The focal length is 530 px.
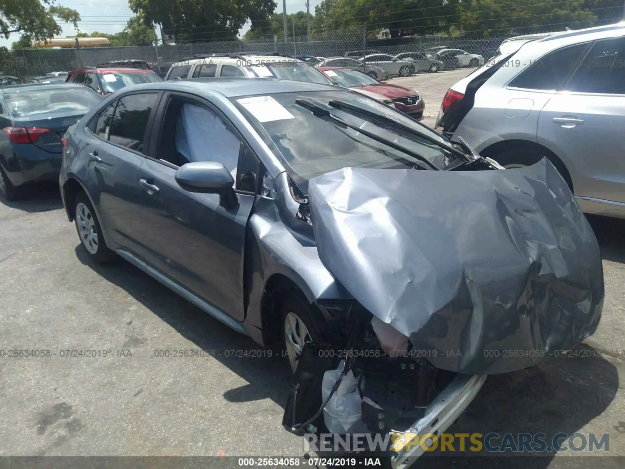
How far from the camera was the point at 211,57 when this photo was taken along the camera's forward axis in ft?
33.1

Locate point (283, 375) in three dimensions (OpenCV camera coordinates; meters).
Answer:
(-0.18, 0.87, 3.26)

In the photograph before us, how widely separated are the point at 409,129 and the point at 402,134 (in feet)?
0.24

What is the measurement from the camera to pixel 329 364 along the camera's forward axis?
2418 mm

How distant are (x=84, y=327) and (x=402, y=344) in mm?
2780

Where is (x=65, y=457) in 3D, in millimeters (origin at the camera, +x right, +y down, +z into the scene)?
(-1279, 1156, 2734)

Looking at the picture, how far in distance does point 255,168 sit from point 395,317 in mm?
1379

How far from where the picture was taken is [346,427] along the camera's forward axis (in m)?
2.23

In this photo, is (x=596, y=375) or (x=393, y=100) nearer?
(x=596, y=375)

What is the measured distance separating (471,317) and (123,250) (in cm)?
314

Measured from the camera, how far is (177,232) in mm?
3553

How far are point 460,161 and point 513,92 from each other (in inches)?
76.0

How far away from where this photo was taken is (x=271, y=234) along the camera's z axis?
2.84 meters

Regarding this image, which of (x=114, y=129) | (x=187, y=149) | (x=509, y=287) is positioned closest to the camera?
(x=509, y=287)

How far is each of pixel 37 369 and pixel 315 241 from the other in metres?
2.26

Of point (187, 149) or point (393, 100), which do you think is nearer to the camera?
point (187, 149)

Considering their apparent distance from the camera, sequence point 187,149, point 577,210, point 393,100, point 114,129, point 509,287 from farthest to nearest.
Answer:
point 393,100 > point 114,129 > point 187,149 > point 577,210 > point 509,287

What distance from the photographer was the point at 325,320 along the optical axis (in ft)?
8.49

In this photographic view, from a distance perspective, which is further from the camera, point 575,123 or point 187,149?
point 575,123

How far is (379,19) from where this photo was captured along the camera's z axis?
39781mm

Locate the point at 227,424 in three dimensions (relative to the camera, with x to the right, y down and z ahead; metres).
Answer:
(-0.47, 1.04, 2.90)

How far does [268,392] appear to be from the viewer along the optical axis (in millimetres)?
3115

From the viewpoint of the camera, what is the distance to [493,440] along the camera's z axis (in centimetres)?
268
